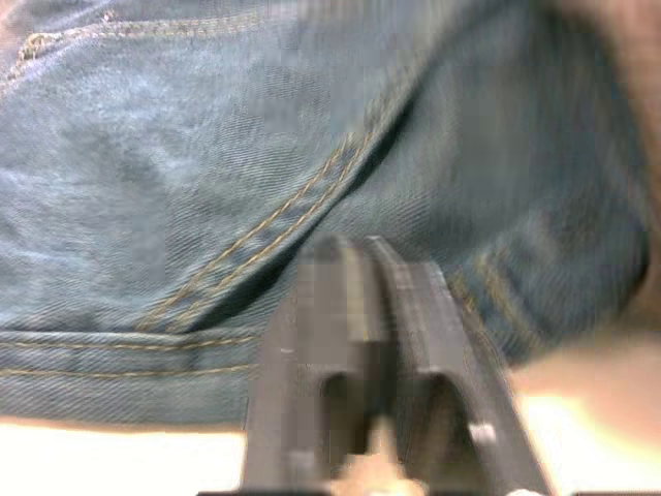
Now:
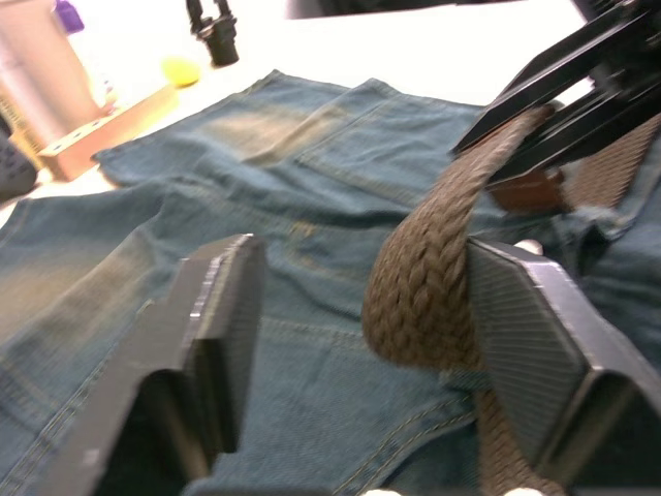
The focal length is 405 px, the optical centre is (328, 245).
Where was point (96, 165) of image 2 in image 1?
out of view
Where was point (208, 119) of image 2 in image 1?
out of view
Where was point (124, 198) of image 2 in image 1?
out of view
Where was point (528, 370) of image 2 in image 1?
on the gripper
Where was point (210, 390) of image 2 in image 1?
on the gripper
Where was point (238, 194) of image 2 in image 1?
out of view
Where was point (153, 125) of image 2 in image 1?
out of view
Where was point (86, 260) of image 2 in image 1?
out of view
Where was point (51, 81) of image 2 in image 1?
out of view
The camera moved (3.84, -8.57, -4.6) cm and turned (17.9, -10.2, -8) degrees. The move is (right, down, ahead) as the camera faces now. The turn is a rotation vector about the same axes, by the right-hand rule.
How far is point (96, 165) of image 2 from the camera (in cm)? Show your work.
Same point in image 1: out of view, so can't triangulate
Estimated depth ≈ 45.9 cm
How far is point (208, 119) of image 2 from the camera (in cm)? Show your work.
Same point in image 1: out of view, so can't triangulate
Estimated depth ≈ 50.5 cm
